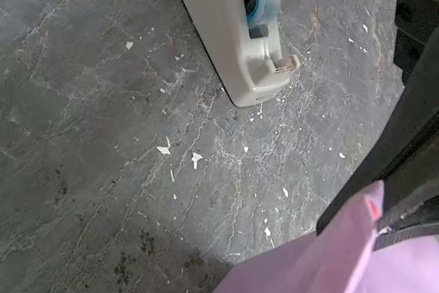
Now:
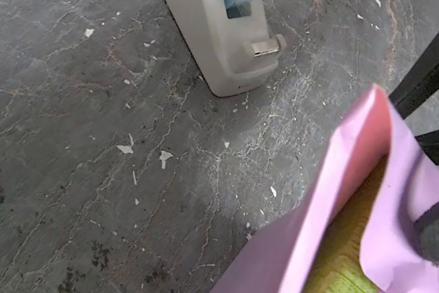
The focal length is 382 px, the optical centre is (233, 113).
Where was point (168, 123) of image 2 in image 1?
[197, 129]
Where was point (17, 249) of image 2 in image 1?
[79, 234]
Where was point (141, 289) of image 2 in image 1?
[182, 273]
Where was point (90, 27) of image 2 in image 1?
[130, 40]
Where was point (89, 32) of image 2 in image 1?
[129, 45]
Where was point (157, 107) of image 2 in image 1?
[188, 114]
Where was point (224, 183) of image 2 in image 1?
[245, 183]
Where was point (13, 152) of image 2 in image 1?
[72, 149]
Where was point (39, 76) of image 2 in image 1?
[89, 82]
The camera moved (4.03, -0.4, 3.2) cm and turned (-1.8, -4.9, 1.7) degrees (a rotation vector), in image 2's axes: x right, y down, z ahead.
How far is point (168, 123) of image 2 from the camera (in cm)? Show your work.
Same point in image 1: (197, 129)
Lens distortion: small
With the camera's turn undone = (197, 129) rotated by (1.8, 4.9, -1.7) degrees = (230, 118)
Shift in x = 230 - 168 = 62 px
Pixels from centre = 230 - 233 = -3 px
Depth = (focal length * move right - pixels from centre * move ahead) / shift = (382 * 4.03 - (-3) * 3.2) / 62 = (1539.46 - (-9.6)) / 62 = 1549.06 / 62 = 25.0 cm
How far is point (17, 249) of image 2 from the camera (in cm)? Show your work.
Same point in image 1: (79, 234)
Lens distortion: small, but non-square pixels can throw off triangulation
Depth ~ 18.4 cm
